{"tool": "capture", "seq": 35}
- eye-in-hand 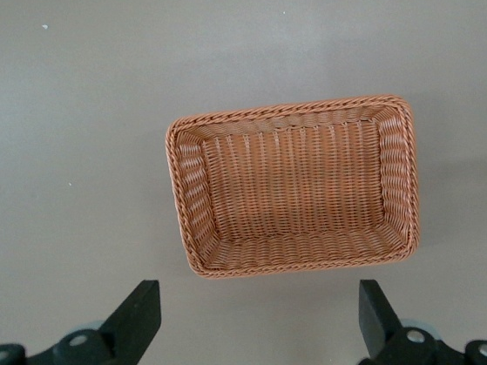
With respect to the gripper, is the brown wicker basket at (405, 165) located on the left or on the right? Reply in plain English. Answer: For the brown wicker basket at (405, 165), it's right.
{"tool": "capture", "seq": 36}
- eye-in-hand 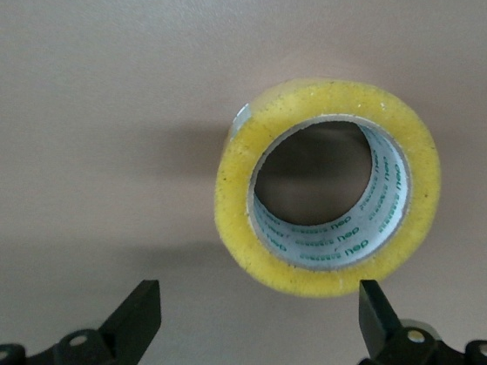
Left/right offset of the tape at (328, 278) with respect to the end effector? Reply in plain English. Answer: 3.2 centimetres right, approximately.
